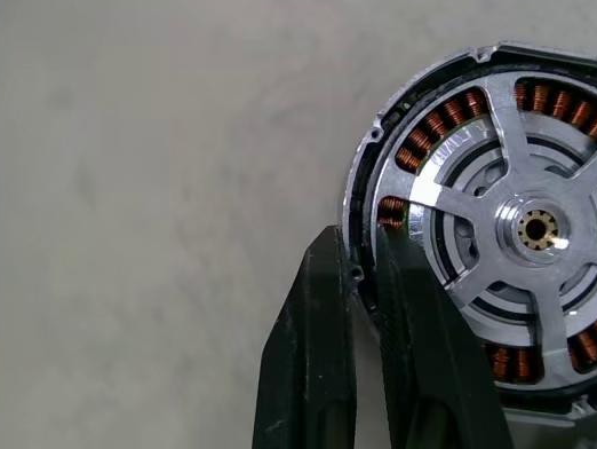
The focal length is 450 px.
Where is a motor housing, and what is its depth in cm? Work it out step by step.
Location: (522, 231)
Edges: (511, 42), (511, 407)
Span in pixels = 407 - 42 = 365 px
Actual span ≈ 8.1 cm
Depth = focal length × actual span / span in pixels = 450 × 8.1 / 365 = 10.0 cm
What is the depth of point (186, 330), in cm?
10.5
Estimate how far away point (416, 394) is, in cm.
6.0
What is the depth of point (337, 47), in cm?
12.6
